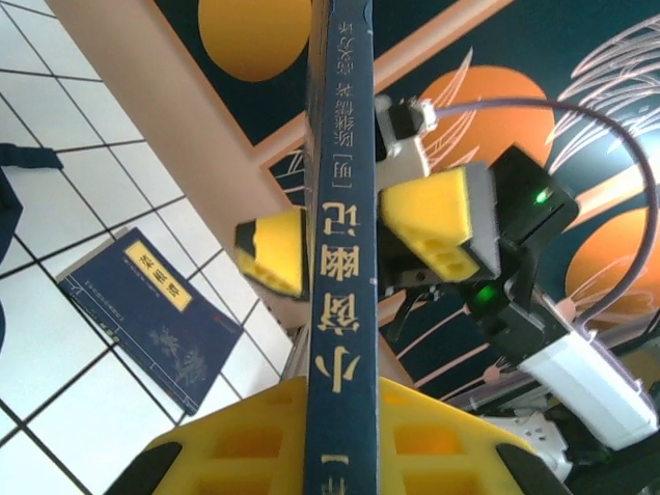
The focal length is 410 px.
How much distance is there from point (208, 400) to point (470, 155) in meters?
0.519

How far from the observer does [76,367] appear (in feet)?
1.112

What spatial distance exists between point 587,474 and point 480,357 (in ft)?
1.121

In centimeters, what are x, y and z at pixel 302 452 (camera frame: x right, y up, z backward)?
(-0.4, -3.1, -6.1)

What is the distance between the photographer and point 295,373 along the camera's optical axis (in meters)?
0.649

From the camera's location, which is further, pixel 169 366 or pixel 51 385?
pixel 169 366

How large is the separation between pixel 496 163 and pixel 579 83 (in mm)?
429

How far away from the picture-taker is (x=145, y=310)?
0.427m

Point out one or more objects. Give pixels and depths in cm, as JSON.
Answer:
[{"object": "blue book", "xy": [340, 205], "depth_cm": 7.3}]

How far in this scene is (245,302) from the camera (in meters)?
0.629

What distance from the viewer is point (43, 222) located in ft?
1.259

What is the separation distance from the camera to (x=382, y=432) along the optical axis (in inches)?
2.58

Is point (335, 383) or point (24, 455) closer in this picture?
point (335, 383)

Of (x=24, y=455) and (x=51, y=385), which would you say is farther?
(x=51, y=385)

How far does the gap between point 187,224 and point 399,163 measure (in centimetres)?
42.0

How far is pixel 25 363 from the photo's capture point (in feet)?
1.004

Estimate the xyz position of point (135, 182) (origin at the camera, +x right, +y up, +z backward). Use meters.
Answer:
(-0.260, 0.087, -0.544)

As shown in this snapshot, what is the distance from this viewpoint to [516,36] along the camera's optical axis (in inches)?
23.46
